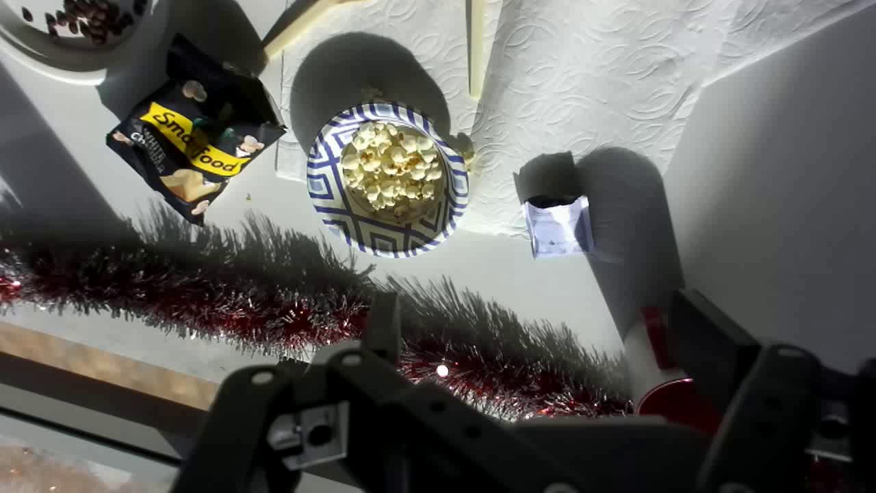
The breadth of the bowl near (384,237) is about 5.9 in.
